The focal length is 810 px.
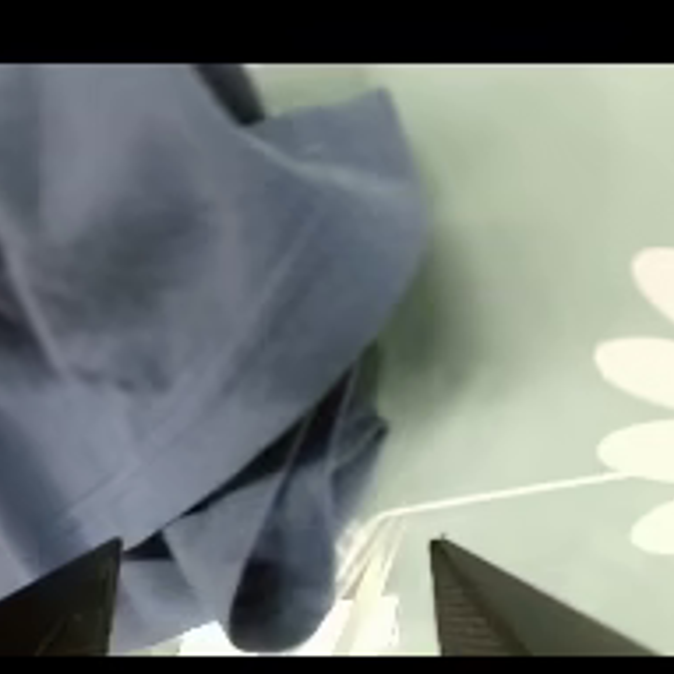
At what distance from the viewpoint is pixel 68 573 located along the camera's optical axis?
16.1 centimetres

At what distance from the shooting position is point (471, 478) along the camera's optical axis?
0.209 meters

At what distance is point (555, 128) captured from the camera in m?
0.174

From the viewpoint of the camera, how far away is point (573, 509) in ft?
0.660

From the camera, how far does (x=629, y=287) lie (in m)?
0.177

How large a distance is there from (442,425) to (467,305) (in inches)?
1.31

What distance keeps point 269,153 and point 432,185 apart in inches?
1.48

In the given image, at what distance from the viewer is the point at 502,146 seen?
0.588 feet

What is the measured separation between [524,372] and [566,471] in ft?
0.089

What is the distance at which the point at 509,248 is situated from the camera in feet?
0.607

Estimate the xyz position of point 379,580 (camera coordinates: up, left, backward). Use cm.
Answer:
(-7.1, -1.3, -23.4)

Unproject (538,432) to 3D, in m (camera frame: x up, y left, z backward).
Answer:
(-0.023, -0.048, -0.197)

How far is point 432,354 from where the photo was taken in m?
0.201

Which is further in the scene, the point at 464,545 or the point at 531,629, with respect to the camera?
the point at 464,545

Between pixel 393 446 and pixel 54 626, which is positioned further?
pixel 393 446

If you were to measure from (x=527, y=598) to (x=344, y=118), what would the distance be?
0.110m

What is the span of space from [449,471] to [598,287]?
0.061 meters

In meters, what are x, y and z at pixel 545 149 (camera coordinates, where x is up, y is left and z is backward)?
(0.038, -0.043, -0.176)

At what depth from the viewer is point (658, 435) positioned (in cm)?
18.6

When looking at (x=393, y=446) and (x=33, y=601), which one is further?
(x=393, y=446)
